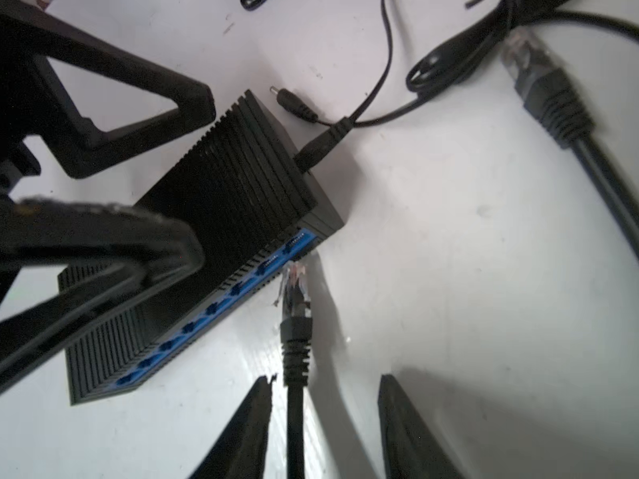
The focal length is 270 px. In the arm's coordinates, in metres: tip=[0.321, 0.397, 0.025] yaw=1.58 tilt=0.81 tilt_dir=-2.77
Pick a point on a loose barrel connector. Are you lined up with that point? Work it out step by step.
Loose barrel connector: pixel (294, 105)
Going straight down, the gripper lands at: (333, 381)
Error right in the picture ~ -0.016 m
Error up in the picture ~ 0.119 m
Picture right, in the arm's axes = (cos(yaw), sin(yaw)) = (cos(1.58), sin(1.58)) = (-0.009, 1.000)
Picture up, in the arm's axes = (-sin(yaw), cos(yaw)) = (-1.000, -0.009)
Move = error right * picture right + error up * picture up = -0.016 * (-0.009, 1.000) + 0.119 * (-1.000, -0.009) = (-0.119, -0.017) m
Target = tip + move = (0.321, 0.397) + (-0.119, -0.017) = (0.202, 0.380) m
Distance to move = sqrt((-0.119)**2 + (-0.017)**2) = 0.120 m
Lined up (within 0.02 m)? 0.120 >= 0.02, so no
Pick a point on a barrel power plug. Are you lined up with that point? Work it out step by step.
Barrel power plug: pixel (317, 145)
Going straight down, the gripper lands at: (333, 381)
Error right in the picture ~ 0.003 m
Error up in the picture ~ 0.083 m
Picture right, in the arm's axes = (cos(yaw), sin(yaw)) = (cos(1.58), sin(1.58)) = (-0.009, 1.000)
Picture up, in the arm's axes = (-sin(yaw), cos(yaw)) = (-1.000, -0.009)
Move = error right * picture right + error up * picture up = 0.003 * (-0.009, 1.000) + 0.083 * (-1.000, -0.009) = (-0.083, 0.002) m
Target = tip + move = (0.321, 0.397) + (-0.083, 0.002) = (0.238, 0.399) m
Distance to move = sqrt((-0.083)**2 + 0.002**2) = 0.083 m
Lined up (within 0.02 m)? 0.083 >= 0.02, so no
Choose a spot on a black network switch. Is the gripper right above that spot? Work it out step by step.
Black network switch: pixel (235, 195)
Going straight down, the gripper lands at: (333, 381)
Error right in the picture ~ -0.032 m
Error up in the picture ~ 0.067 m
Picture right, in the arm's axes = (cos(yaw), sin(yaw)) = (cos(1.58), sin(1.58)) = (-0.009, 1.000)
Picture up, in the arm's axes = (-sin(yaw), cos(yaw)) = (-1.000, -0.009)
Move = error right * picture right + error up * picture up = -0.032 * (-0.009, 1.000) + 0.067 * (-1.000, -0.009) = (-0.067, -0.033) m
Target = tip + move = (0.321, 0.397) + (-0.067, -0.033) = (0.254, 0.364) m
Distance to move = sqrt((-0.067)**2 + (-0.033)**2) = 0.075 m
Lined up (within 0.02 m)? 0.075 >= 0.02, so no
